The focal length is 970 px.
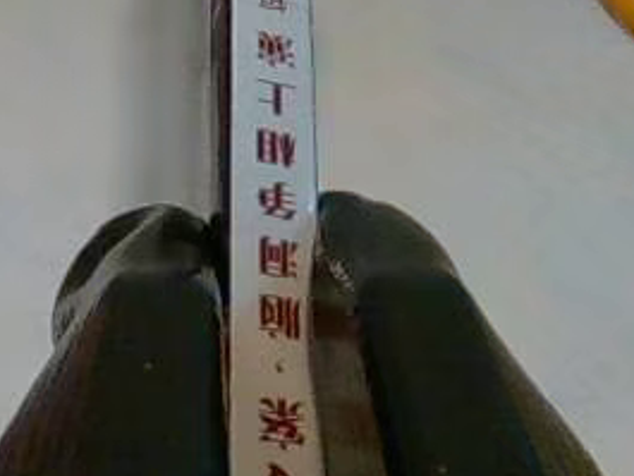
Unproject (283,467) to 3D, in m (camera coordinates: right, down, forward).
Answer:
(-0.003, 0.018, 0.080)

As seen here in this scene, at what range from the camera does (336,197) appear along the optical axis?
0.308 feet

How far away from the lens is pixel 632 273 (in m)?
0.50

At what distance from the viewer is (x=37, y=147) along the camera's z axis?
1.611 feet

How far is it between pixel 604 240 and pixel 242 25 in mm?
445

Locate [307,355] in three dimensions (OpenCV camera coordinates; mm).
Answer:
(-1, 10, 85)

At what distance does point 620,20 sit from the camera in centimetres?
82.5

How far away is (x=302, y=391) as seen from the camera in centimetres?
8.4

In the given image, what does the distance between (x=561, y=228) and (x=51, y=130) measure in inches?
10.68

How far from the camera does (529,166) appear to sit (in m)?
0.57

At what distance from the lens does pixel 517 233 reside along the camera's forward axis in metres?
0.51

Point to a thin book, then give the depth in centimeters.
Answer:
(264, 20), 9.9 centimeters

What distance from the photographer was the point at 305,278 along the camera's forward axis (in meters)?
0.09
